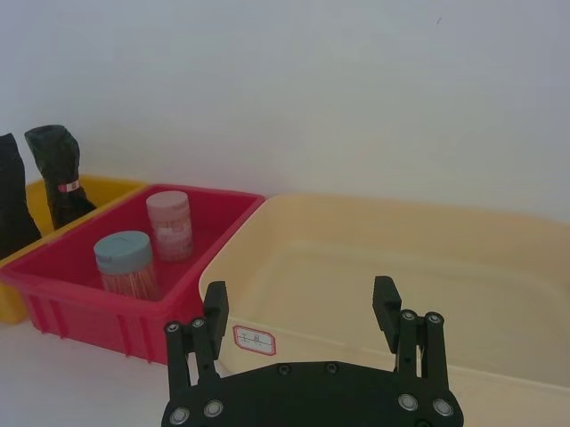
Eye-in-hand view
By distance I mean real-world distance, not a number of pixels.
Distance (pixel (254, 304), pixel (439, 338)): 10.4 inches.
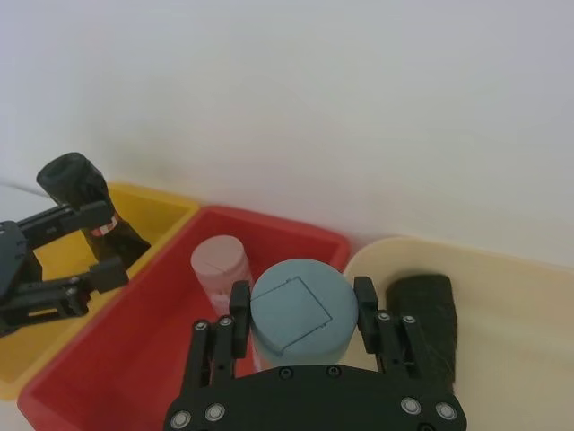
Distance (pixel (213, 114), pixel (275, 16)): 4.6 inches.
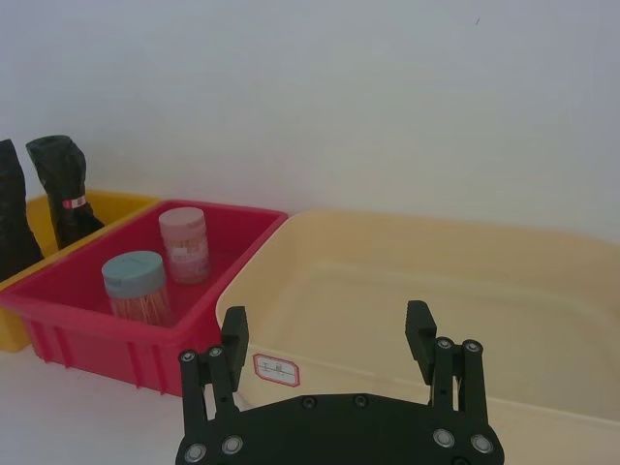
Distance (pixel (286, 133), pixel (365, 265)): 7.4 inches.
